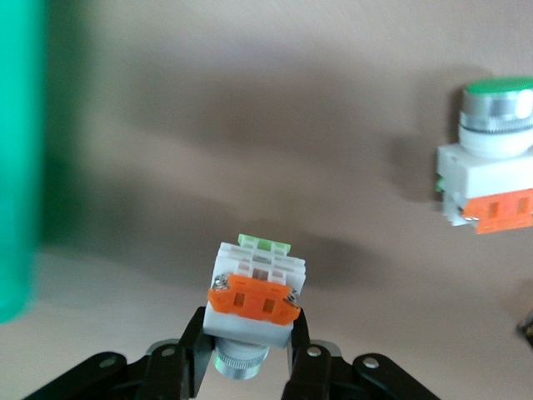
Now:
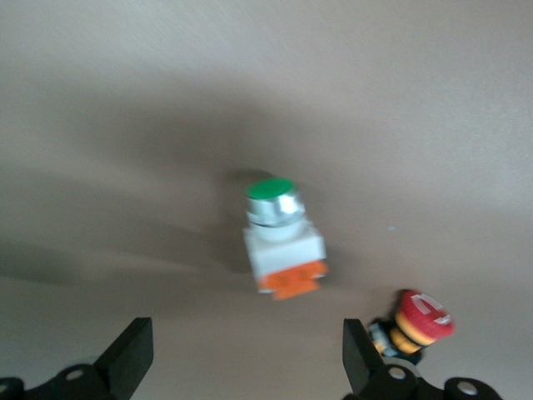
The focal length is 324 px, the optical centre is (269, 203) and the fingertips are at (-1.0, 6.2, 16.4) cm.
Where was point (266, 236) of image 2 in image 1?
[481, 146]
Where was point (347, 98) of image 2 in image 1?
out of view
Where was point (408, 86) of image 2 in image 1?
out of view
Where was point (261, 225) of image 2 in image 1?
[478, 131]
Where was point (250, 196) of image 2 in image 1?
[471, 90]
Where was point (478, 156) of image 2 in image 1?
out of view
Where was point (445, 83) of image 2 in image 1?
out of view
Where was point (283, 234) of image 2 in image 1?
[506, 146]
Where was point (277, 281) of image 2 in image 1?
[485, 209]
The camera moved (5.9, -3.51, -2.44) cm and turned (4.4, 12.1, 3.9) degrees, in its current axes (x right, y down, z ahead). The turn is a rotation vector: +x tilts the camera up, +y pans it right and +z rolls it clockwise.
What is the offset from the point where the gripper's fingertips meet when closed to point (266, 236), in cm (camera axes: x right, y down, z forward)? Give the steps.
Match in image 1: (481, 146)
Lens distortion: small
Corrected for the turn = (481, 146) rotated by (-4.4, -12.1, -3.9) degrees = (389, 165)
Parallax in x = 389 - 266 = 123 px
Pixels from centre = 389 - 269 = 120 px
Depth = (focal length * move right - pixels from centre * move ahead) / parallax = (324 * 5.9 - 120 * (-2.44)) / 123 = (1911.6 - (-292.8)) / 123 = 2204.4 / 123 = 17.9 cm
Right of the camera = (x - centre x) * depth / focal length = (266 - 269) * 17.9 / 324 = -0.2 cm
Down from the camera = (y - centre y) * depth / focal length = (236 - 203) * 17.9 / 324 = 1.8 cm
From the fingertips = (right, down, depth) - fingertips = (-0.2, 1.8, 17.9) - (-1.0, 6.2, 16.4) = (0.8, -4.4, 1.5) cm
Would the fingertips close on that exact spot? no
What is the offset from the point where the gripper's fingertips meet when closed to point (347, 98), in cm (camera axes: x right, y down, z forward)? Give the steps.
Match in image 1: out of view, so can't triangulate
Depth by eye: about 17.6 cm
Right of the camera = (x - centre x) * depth / focal length = (347 - 269) * 17.6 / 324 = 4.2 cm
Down from the camera = (y - centre y) * depth / focal length = (98 - 203) * 17.6 / 324 = -5.7 cm
From the fingertips = (right, down, depth) - fingertips = (4.2, -5.7, 17.6) - (-1.0, 6.2, 16.4) = (5.2, -11.9, 1.2) cm
Would the fingertips close on that exact spot? no
